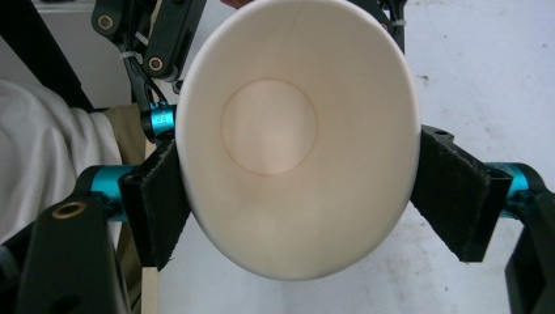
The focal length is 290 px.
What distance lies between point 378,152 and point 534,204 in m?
0.045

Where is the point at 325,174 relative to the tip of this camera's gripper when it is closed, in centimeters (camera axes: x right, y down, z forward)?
(1.2, 0.1, 1.0)

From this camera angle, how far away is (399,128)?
0.096 m

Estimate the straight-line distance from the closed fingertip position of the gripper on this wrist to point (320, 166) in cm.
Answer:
1.9

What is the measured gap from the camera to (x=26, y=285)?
4.7 centimetres

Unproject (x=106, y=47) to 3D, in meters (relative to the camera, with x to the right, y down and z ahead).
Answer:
(-0.675, -0.431, 1.117)

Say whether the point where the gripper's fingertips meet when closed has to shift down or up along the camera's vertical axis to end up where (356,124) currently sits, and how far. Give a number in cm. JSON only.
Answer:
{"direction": "up", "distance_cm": 1.9}

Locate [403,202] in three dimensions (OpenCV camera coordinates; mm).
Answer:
(42, 15, 94)

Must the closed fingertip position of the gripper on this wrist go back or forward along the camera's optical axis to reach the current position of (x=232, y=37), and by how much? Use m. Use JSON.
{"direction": "back", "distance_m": 0.026}

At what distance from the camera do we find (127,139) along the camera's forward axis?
341 mm

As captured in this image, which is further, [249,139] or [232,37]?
[249,139]

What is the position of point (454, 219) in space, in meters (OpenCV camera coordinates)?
(0.049, 0.017, 0.079)

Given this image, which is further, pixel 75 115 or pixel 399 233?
pixel 75 115

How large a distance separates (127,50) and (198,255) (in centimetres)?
14.3

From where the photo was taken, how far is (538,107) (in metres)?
0.274

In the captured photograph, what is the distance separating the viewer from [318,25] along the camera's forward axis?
92 millimetres

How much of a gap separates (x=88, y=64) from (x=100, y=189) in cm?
125.3

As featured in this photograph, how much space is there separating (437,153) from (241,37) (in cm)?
7.0

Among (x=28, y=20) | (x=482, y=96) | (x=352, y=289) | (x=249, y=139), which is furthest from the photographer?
(x=28, y=20)

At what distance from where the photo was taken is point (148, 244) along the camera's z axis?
0.236ft

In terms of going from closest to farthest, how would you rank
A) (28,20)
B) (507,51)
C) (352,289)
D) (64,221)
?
(64,221), (352,289), (507,51), (28,20)

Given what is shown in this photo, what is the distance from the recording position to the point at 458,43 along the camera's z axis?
30.9 centimetres

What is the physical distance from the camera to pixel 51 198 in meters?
0.248

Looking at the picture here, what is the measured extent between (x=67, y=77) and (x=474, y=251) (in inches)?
21.15

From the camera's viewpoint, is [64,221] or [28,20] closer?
[64,221]

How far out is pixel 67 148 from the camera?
28.7cm

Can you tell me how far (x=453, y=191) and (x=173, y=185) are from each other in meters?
0.079
